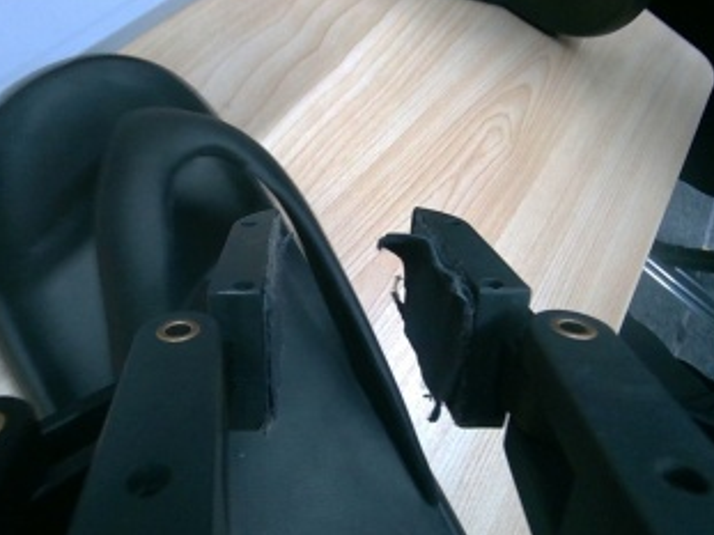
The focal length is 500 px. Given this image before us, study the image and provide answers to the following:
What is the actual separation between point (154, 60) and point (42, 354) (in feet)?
0.51

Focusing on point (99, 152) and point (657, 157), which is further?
point (657, 157)

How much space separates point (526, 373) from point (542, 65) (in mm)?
329

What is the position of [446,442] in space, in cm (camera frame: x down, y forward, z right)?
(7.5, 21.9, 3.8)

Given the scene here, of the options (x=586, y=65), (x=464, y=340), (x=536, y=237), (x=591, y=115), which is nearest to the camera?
(x=464, y=340)

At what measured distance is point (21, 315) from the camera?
6.67 inches

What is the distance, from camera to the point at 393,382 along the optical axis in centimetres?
21.5

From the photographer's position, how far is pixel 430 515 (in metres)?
0.20

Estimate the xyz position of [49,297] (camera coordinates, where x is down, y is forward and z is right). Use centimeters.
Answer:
(1.1, 17.5, -11.5)

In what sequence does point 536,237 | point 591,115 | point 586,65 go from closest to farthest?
point 536,237, point 591,115, point 586,65

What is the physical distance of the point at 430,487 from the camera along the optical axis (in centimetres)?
20.4

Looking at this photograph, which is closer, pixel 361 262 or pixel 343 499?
pixel 343 499

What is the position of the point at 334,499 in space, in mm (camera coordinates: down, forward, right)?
(88, 188, -9)

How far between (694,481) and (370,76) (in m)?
0.27

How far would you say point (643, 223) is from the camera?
0.32 meters

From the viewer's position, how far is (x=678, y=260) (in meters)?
1.24

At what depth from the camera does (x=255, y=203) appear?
21.3 centimetres

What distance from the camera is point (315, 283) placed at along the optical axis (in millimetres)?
223

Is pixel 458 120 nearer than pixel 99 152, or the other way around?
pixel 99 152

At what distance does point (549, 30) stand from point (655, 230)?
155mm

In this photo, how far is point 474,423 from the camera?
0.300 feet

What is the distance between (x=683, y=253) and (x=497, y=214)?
117.5 cm

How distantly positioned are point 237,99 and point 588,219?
0.700ft
